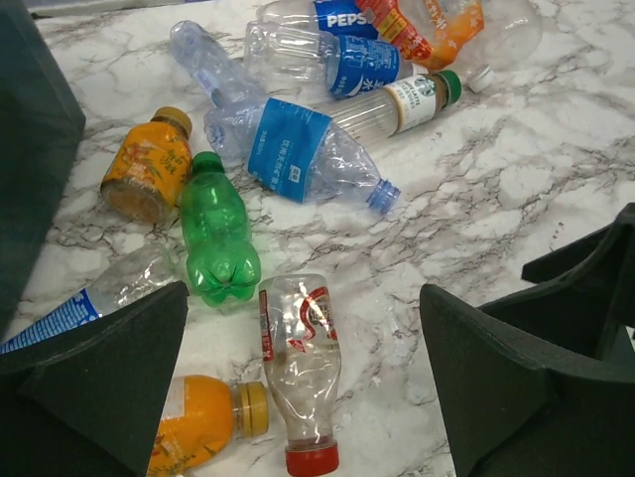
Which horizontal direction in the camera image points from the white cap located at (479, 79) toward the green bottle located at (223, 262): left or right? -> left
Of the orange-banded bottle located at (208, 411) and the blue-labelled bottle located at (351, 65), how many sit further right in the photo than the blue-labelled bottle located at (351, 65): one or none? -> none
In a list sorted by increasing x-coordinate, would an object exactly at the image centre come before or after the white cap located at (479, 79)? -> before
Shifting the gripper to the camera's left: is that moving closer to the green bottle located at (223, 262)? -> yes
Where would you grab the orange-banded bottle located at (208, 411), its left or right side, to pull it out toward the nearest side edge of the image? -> left
